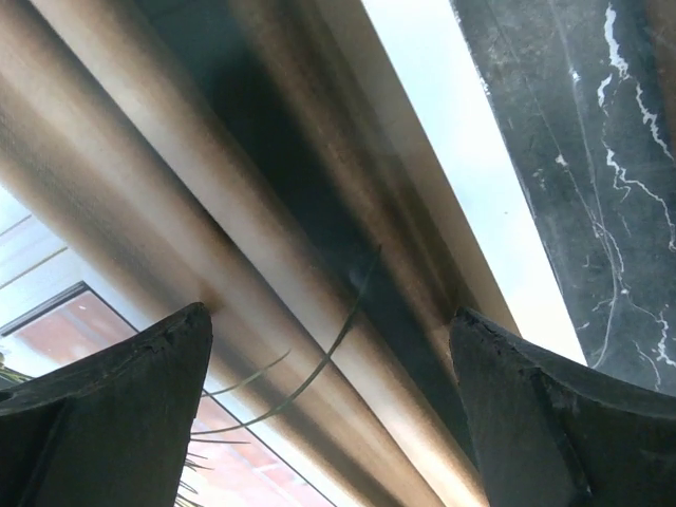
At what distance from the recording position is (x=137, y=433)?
0.093m

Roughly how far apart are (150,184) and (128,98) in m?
0.023

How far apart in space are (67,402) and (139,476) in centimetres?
3.3

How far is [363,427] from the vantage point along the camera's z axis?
0.188 metres

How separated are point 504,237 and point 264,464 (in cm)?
14.4

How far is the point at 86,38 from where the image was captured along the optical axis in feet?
0.347

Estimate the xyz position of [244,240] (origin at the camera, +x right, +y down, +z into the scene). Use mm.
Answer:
(-28, -4, 137)

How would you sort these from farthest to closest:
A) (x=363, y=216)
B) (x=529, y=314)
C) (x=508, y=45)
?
(x=529, y=314) > (x=363, y=216) > (x=508, y=45)

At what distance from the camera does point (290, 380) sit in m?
0.172

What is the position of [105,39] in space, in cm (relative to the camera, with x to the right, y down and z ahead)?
(-5.5, -5.0, 10.6)

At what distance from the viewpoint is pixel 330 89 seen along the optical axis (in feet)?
0.374

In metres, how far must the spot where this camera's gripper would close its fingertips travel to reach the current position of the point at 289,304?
0.013

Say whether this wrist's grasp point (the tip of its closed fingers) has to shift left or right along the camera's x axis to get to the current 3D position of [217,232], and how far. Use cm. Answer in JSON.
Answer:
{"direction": "left", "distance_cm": 3.3}

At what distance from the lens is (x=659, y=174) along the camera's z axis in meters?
0.131

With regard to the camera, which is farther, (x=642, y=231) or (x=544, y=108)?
(x=642, y=231)

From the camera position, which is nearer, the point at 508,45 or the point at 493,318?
the point at 508,45

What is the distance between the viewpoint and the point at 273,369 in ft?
0.552

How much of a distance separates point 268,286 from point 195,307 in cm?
2.4

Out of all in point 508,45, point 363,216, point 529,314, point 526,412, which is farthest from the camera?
point 529,314

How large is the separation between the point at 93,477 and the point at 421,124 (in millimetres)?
105

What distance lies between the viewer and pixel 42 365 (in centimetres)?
16.5

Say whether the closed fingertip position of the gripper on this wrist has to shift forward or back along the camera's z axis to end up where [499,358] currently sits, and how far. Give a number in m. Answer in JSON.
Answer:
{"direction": "back", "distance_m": 0.045}

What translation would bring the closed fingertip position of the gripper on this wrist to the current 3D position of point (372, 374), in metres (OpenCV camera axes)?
(0.016, 0.026, 0.022)

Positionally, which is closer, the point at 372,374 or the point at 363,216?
the point at 363,216

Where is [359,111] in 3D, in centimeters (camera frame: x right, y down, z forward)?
(0.6, -3.6, 11.7)

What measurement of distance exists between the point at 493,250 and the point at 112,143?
114 millimetres

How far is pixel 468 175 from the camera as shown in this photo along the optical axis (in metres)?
0.128
